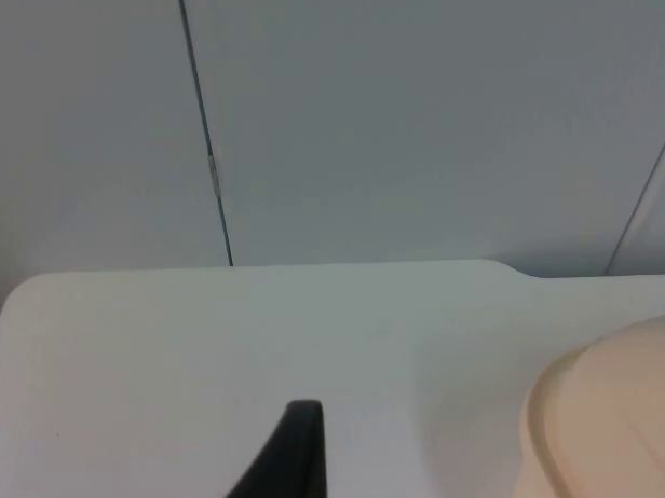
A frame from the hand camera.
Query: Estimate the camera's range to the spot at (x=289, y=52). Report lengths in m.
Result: Roughly 0.497 m.
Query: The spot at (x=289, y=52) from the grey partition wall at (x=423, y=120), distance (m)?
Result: Around 0.127 m.
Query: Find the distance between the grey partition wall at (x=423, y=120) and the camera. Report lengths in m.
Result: Looks like 0.553 m.
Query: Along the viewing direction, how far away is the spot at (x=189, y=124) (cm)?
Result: About 54.1 cm.
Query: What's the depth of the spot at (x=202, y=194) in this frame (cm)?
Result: The spot at (x=202, y=194) sits about 60.2 cm away.
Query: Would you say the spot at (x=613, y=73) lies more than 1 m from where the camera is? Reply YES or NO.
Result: NO
